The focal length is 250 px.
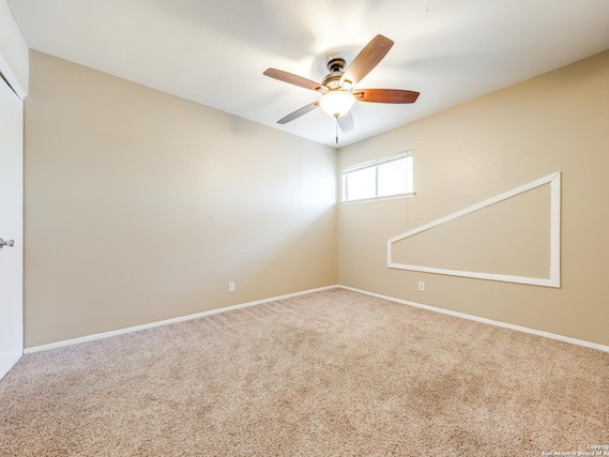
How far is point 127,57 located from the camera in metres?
2.17

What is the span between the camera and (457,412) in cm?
150

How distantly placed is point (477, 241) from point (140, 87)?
4050mm

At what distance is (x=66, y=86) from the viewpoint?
2175 millimetres

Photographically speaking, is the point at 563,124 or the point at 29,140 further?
the point at 563,124

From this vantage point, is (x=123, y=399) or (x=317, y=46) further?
(x=317, y=46)

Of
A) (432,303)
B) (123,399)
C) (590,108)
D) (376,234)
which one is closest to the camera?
(123,399)

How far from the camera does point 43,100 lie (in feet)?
6.80

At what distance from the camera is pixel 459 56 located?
2.30 metres

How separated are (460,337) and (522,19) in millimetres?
2609

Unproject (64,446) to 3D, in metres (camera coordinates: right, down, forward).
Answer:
(-1.16, 1.05, 1.16)

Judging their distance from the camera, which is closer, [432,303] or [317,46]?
[317,46]

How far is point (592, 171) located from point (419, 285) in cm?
195

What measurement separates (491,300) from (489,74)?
2314mm

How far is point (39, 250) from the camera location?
6.71 feet

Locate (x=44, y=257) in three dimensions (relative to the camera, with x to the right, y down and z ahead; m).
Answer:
(-2.25, 0.25, 2.07)

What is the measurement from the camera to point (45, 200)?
81.5 inches

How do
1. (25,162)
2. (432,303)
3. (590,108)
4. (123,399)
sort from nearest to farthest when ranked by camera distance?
(123,399) < (25,162) < (590,108) < (432,303)

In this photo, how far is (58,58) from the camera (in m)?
2.14

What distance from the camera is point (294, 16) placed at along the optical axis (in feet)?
5.94

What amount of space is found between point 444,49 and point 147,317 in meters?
3.76

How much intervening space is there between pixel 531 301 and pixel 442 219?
1166mm

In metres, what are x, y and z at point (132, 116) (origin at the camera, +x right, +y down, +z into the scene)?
(-1.78, -1.16, 2.52)
